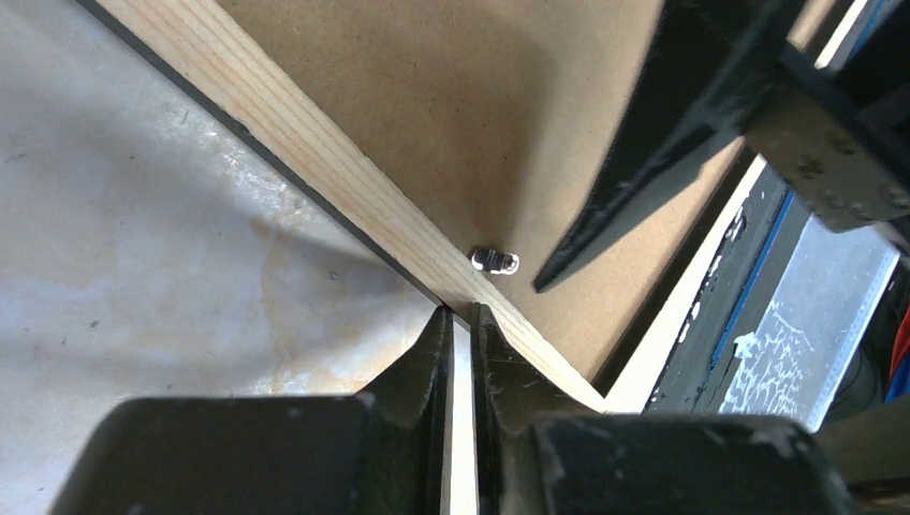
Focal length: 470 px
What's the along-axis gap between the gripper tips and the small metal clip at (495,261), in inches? Close to 0.8 in.
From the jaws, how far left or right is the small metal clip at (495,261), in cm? Probably 1.1 cm right.
